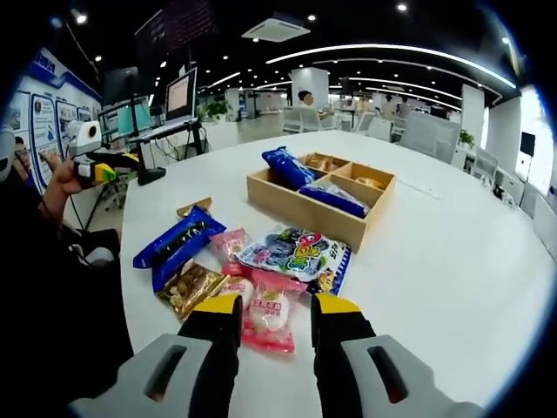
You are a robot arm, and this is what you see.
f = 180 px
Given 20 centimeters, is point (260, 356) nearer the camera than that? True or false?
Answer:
true
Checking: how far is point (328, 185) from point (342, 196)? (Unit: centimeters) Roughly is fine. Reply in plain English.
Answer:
Measured in 3D, the distance from point (328, 185) to point (342, 196) is 3 centimeters.
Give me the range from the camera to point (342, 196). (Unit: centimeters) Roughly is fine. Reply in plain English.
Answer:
The estimated depth of point (342, 196) from the camera is 21 centimeters.
